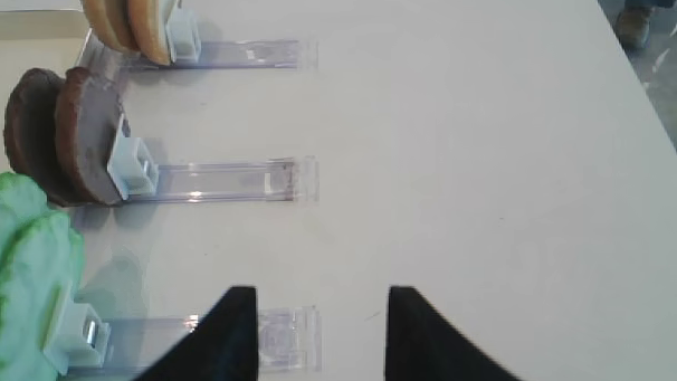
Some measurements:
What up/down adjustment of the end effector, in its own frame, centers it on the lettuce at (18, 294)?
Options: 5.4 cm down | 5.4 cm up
5.4 cm down
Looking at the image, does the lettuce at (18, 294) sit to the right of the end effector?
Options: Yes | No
No
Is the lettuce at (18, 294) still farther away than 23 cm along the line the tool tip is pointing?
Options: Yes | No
No
